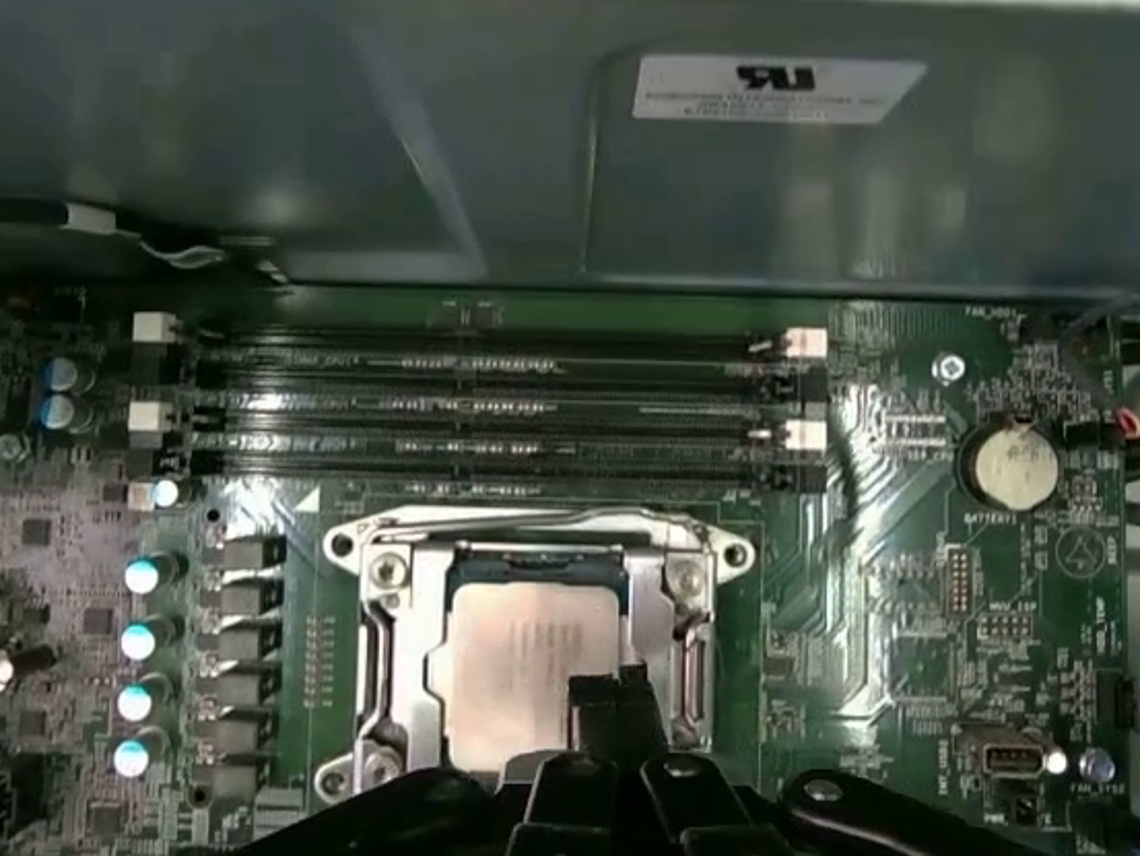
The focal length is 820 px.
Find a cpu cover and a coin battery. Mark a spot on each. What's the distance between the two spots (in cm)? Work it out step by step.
Cpu cover: pixel (388, 661), depth ≈ 19.0 cm
Coin battery: pixel (1007, 467), depth ≈ 19.3 cm
Offset across the image ≈ 15.3 cm
Depth offset = 19.3 − 19.0 = 0.3 cm
Distance = √(offset across the image² + depth offset²) = √(15.3² + 0.3²) = 15.3 cm
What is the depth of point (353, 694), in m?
0.193
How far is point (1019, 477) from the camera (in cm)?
19.2
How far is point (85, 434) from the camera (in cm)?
19.8
